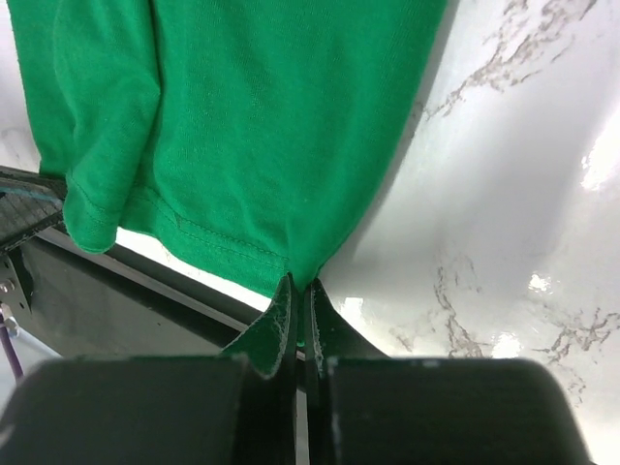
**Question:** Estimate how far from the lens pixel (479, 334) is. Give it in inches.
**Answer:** 4.9

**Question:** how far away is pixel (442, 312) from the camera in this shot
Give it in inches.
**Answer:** 5.0

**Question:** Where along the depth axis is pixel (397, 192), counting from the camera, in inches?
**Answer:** 4.6

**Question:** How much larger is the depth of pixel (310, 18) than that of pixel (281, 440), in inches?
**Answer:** 1.8

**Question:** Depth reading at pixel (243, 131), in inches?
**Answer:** 5.2

